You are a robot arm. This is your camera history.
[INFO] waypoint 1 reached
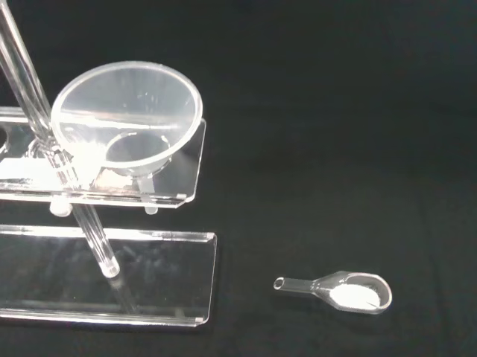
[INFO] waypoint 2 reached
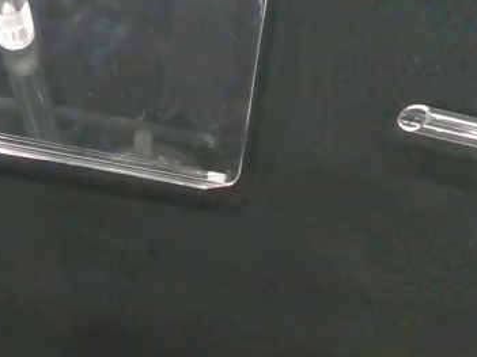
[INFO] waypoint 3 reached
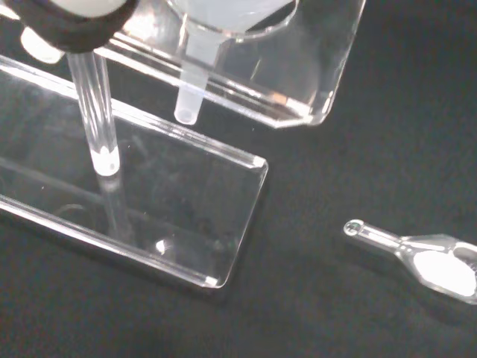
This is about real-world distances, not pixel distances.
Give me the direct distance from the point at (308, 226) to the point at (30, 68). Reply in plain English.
About 223 millimetres.
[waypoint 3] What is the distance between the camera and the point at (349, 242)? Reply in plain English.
That's 311 millimetres.
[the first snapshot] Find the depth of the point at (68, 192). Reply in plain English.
About 294 millimetres from the camera.
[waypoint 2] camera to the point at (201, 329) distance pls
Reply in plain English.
I'd estimate 307 millimetres.
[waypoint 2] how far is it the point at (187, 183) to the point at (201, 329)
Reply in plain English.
It comes to 55 millimetres.
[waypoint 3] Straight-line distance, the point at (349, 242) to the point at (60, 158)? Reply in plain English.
The distance is about 199 millimetres.
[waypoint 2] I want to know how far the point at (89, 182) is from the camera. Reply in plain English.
Somewhere near 318 millimetres.
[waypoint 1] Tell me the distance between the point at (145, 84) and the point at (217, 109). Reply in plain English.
They're about 296 millimetres apart.
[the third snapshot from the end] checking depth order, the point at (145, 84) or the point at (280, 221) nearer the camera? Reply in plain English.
The point at (145, 84).
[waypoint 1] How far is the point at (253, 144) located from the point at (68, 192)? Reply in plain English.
About 299 millimetres apart.
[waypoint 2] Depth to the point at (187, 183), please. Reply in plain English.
Close to 323 millimetres.
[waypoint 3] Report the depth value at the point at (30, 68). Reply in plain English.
That's 321 millimetres.
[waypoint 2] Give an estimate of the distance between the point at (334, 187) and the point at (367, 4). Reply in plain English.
Around 85 millimetres.
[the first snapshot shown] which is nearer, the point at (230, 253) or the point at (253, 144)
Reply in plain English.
The point at (230, 253), it seems.
